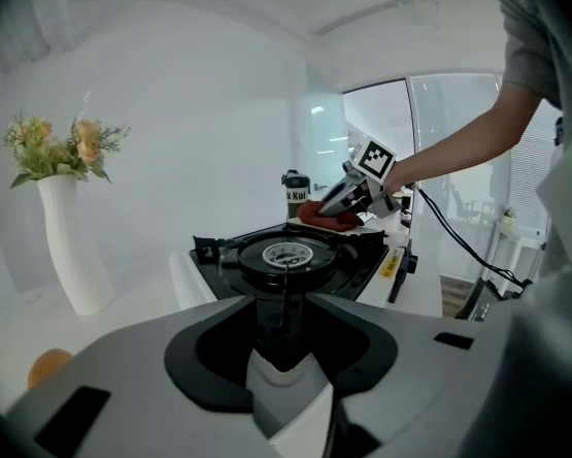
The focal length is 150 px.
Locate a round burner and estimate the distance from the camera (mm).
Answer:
(288, 256), 178 mm

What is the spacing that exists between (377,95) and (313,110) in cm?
135.2

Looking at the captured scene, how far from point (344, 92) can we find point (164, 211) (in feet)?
8.080

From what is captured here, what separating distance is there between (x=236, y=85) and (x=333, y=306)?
4.238 ft

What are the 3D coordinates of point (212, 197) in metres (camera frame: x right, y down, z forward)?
(-0.447, -0.189, 0.879)

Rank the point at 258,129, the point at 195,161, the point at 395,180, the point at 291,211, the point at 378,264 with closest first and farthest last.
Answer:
the point at 378,264
the point at 395,180
the point at 291,211
the point at 195,161
the point at 258,129

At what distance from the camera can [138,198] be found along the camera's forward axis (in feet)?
1.941

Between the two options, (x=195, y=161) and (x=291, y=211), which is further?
(x=195, y=161)

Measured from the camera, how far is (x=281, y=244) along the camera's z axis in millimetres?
200

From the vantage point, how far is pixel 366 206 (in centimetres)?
31.2

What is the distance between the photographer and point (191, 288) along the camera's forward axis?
0.134m

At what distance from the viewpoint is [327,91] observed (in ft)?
4.610

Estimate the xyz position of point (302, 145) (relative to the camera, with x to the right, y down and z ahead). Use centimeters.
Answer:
(15.8, -76.9, 132.4)

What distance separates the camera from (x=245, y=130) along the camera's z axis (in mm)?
926

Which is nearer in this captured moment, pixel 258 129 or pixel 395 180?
pixel 395 180

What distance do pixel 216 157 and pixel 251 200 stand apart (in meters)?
0.380

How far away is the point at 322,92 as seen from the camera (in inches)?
53.29

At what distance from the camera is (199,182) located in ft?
2.633
